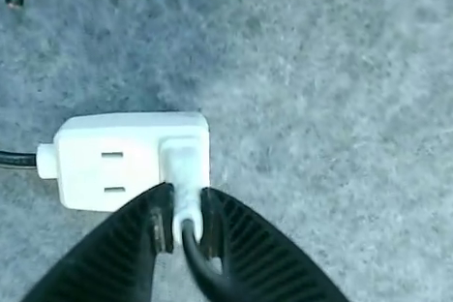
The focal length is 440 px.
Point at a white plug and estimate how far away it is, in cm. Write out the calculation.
Position in the image: (106, 158)
Edge pixels: (51, 144), (208, 175)
Size in the image = √((208 − 51)² + (175 − 144)²) = 160 px
Real size ≈ 5.0 cm
Depth = focal length × real size ÷ size in the image = 440 × 5.0 ÷ 160 = 13.8 cm
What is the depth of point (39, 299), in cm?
8.3
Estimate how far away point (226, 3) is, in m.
0.14
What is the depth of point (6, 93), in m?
0.15
